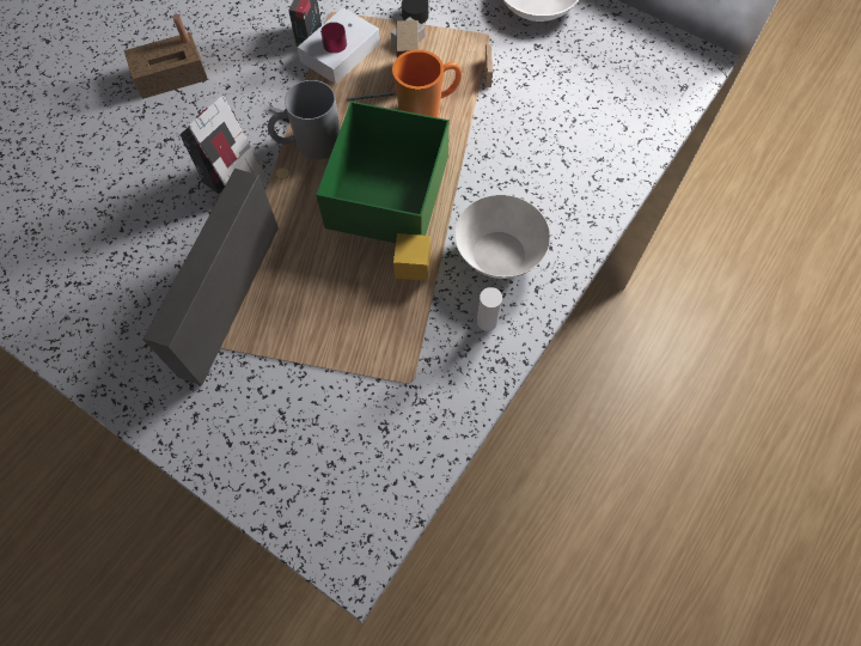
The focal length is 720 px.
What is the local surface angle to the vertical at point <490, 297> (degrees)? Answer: 90
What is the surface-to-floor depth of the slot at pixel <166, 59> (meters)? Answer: 0.010
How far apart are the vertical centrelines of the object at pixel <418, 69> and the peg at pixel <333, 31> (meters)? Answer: 0.176
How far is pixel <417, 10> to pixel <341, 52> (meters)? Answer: 0.158
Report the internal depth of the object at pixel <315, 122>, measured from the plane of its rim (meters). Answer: 0.090
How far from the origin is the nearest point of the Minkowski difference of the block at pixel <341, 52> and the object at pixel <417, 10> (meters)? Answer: 0.063
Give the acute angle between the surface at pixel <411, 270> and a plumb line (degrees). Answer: 0
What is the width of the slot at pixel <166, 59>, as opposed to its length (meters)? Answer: 0.019
